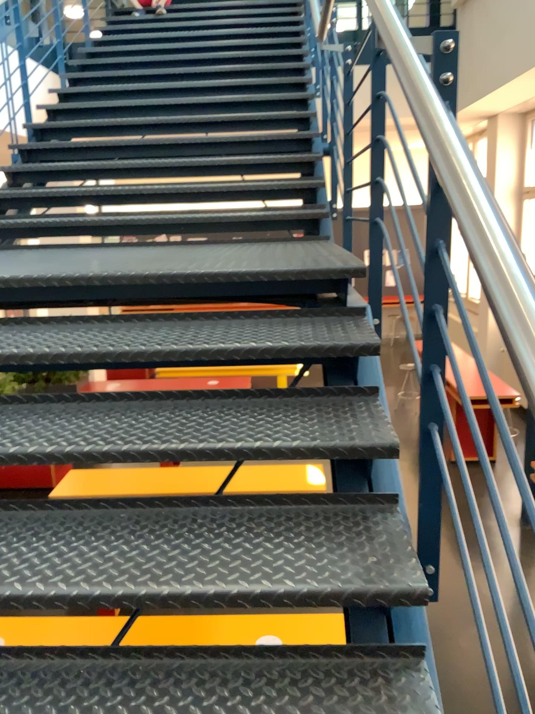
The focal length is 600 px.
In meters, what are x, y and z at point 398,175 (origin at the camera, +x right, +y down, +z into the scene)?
(0.36, -0.47, 1.61)

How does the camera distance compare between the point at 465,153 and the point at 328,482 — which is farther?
the point at 328,482

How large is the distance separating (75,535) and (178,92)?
443 centimetres

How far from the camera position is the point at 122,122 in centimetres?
450

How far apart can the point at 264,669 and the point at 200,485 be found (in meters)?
0.49

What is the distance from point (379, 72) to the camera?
1.98m

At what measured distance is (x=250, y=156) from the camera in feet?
13.1

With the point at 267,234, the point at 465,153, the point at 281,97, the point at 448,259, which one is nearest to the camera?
the point at 465,153

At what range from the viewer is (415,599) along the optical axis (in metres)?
1.13

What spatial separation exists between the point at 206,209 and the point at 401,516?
252 centimetres

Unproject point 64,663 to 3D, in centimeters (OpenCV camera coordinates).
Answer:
(-40, 63, 119)

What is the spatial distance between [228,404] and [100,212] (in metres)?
2.35

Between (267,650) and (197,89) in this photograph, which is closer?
(267,650)

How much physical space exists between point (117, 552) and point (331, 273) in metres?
1.06

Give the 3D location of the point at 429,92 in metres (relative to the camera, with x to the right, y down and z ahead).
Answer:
(0.22, -0.35, 0.82)

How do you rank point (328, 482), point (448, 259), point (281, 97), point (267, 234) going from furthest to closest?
point (281, 97)
point (267, 234)
point (328, 482)
point (448, 259)

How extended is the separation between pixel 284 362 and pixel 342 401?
0.23 meters

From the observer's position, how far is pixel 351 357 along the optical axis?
173 centimetres

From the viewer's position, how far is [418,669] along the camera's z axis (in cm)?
112

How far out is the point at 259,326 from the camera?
5.81 ft

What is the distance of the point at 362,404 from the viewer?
161 cm

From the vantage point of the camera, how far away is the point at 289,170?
12.8ft

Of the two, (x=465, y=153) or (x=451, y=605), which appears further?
(x=451, y=605)
